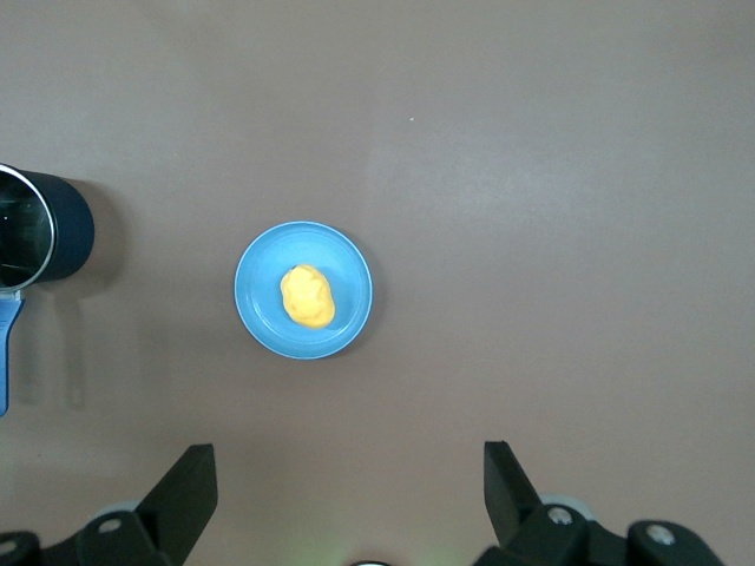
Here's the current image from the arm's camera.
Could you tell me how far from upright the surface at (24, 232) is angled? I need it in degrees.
85
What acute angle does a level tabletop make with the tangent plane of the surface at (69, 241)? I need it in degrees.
88
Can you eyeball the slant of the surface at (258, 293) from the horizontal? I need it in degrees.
13
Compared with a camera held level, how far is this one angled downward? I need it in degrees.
82
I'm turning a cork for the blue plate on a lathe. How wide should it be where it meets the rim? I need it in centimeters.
18
